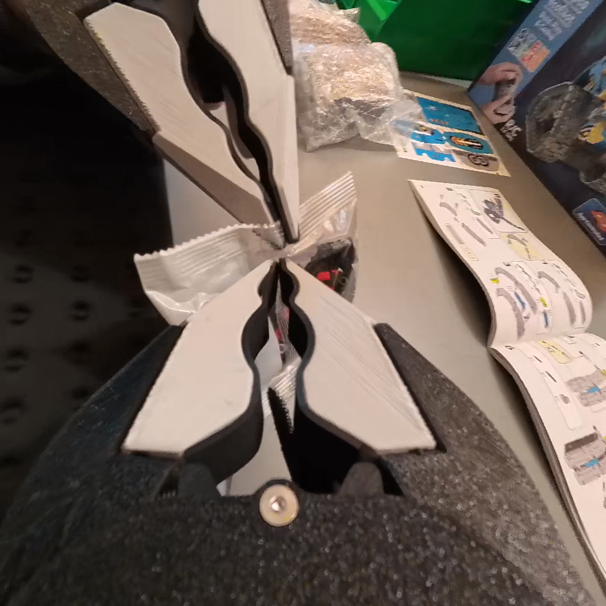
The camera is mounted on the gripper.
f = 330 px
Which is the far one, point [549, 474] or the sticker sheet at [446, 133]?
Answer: the sticker sheet at [446, 133]
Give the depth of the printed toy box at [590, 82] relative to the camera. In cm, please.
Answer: 37 cm
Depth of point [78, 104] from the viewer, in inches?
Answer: 8 in
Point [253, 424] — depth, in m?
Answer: 0.07 m
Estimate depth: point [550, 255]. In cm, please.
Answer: 34 cm
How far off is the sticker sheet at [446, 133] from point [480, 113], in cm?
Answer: 11 cm
